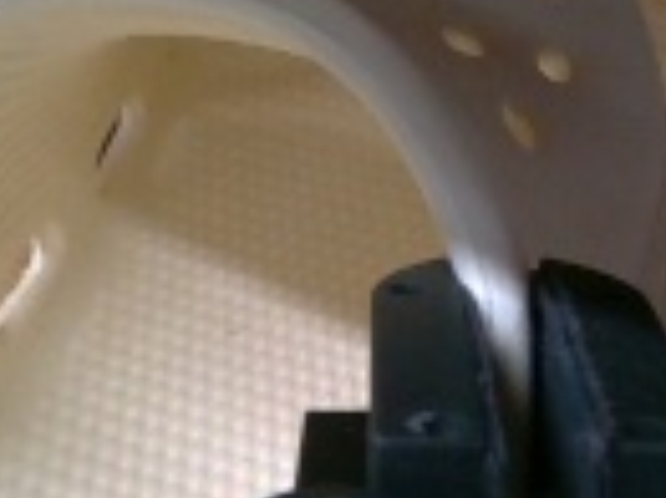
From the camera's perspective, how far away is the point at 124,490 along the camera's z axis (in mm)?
186

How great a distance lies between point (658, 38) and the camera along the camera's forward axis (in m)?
0.26

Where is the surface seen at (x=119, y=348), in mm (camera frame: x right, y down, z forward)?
(-38, 18, 199)

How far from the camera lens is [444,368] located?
0.285ft

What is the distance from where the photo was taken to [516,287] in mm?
104

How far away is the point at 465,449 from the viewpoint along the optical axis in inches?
2.98

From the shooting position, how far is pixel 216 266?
20.7 cm

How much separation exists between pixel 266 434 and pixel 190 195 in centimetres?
5.0

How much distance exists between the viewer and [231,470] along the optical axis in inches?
7.41

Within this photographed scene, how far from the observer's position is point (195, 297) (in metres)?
0.20

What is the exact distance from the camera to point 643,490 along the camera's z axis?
0.239 feet

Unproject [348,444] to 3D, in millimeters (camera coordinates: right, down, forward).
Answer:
(1, 16, 90)

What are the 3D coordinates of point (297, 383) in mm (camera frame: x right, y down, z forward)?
(-6, 24, 196)
